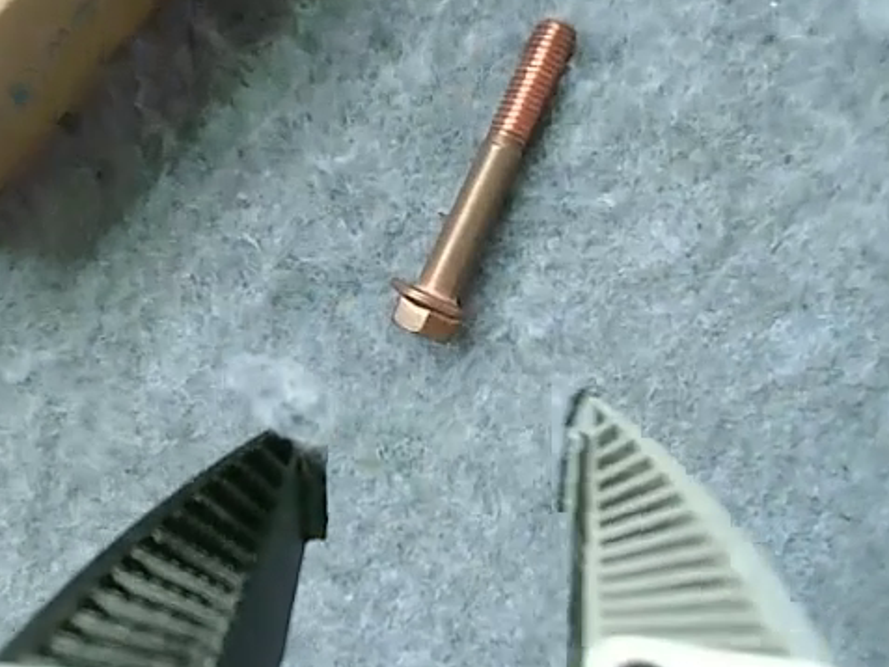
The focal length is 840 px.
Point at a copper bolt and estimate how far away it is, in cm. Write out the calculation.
Pixel: (483, 181)
Edges: (416, 332), (547, 19)
Apparent size = sqrt((547 - 416)^2 + (332 - 19)^2) = 339 px
Physical size: about 7.4 cm
Distance from the camera = focal length * physical size / apparent size = 840 * 7.4 / 339 = 18.3 cm
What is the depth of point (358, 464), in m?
0.203
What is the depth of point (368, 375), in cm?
20.0
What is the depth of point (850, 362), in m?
0.186
